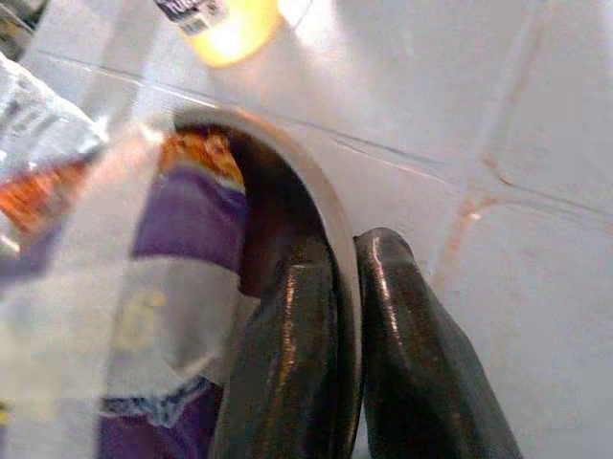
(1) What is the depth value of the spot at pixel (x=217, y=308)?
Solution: 3.9 in.
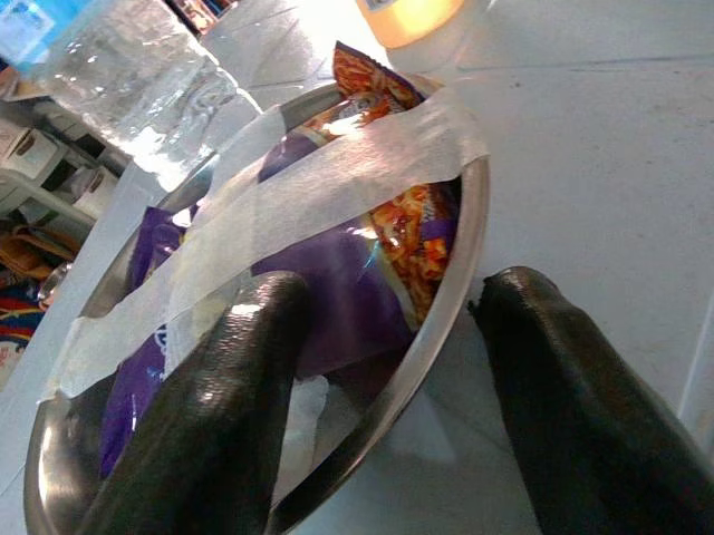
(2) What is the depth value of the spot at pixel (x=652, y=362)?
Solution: 3.2 in.
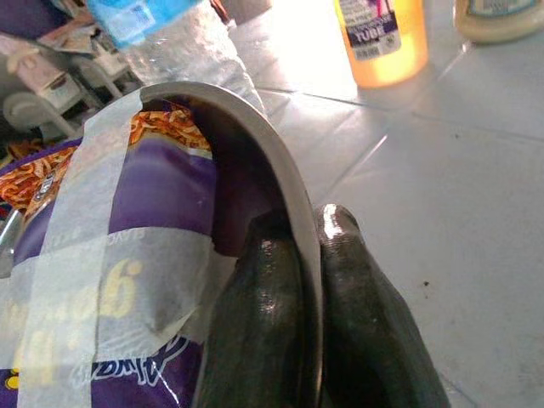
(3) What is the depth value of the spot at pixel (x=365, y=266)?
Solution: 2.5 in.
